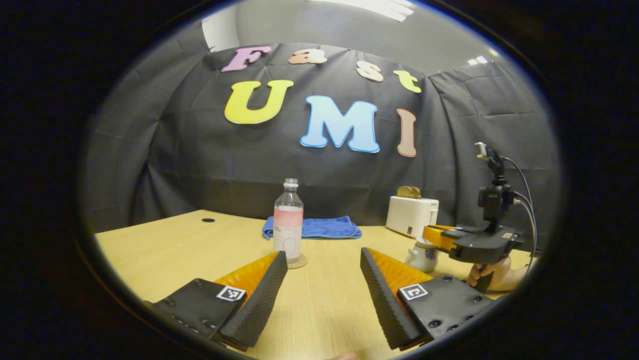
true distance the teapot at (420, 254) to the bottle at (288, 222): 0.294 m
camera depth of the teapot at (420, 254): 0.259 m
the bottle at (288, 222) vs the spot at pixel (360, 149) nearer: the bottle at (288, 222)
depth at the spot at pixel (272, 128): 0.678 m
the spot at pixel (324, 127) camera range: 0.708 m
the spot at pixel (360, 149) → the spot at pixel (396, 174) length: 0.239 m
